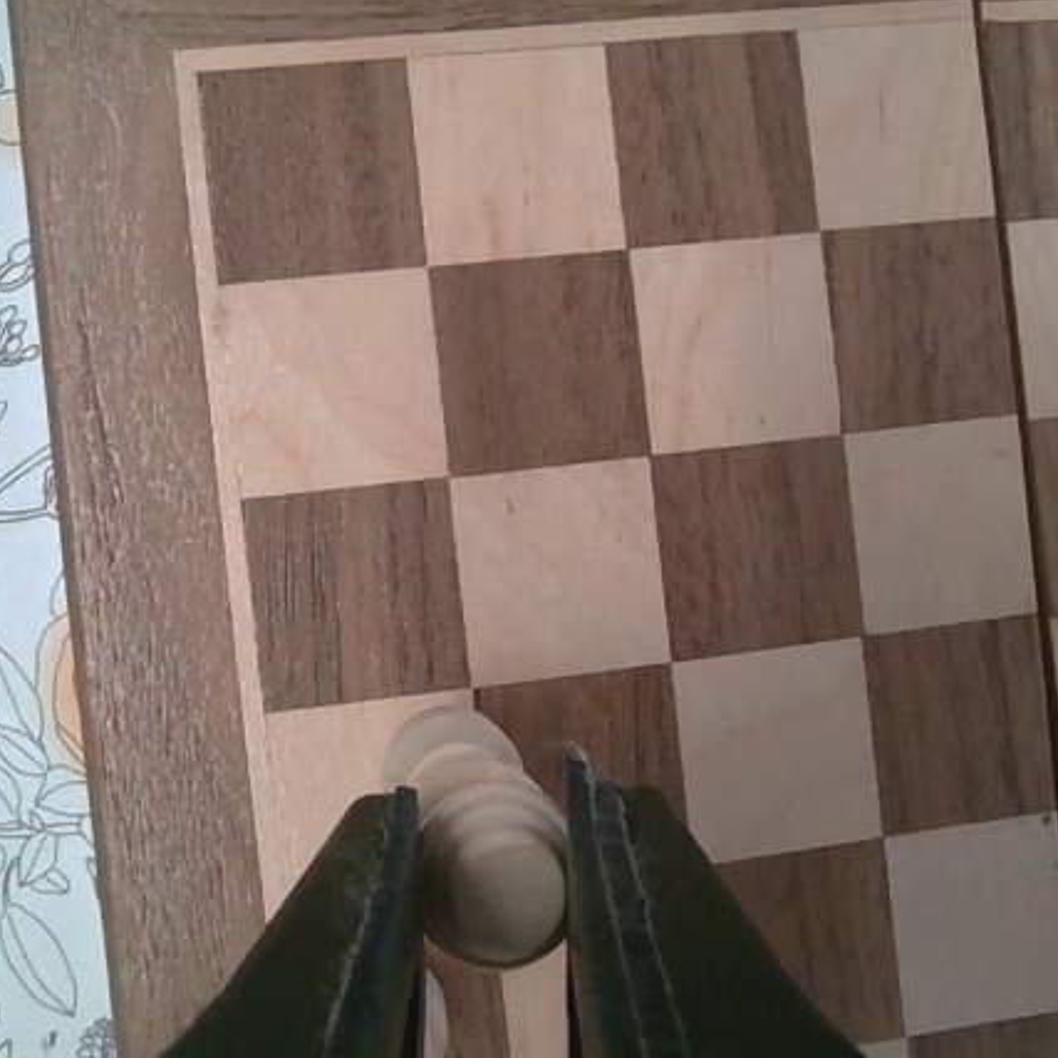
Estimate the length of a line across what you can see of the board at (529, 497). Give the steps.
Real size ≈ 14.2 cm
Edge pixels: (67, 543), (1019, 449)
Size in the image = √((1019 − 67)² + (543 − 449)²) = 957 px
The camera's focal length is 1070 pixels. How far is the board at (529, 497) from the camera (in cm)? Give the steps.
Depth = focal length × real size / size in the image = 1070 × 14.2 / 957 = 15.9 cm
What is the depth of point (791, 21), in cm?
16.0
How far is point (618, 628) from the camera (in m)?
0.157
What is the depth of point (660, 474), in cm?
15.8
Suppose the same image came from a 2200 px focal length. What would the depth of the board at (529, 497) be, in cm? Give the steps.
Depth = focal length × real size / size in the image = 2200 × 14.2 / 957 = 32.6 cm
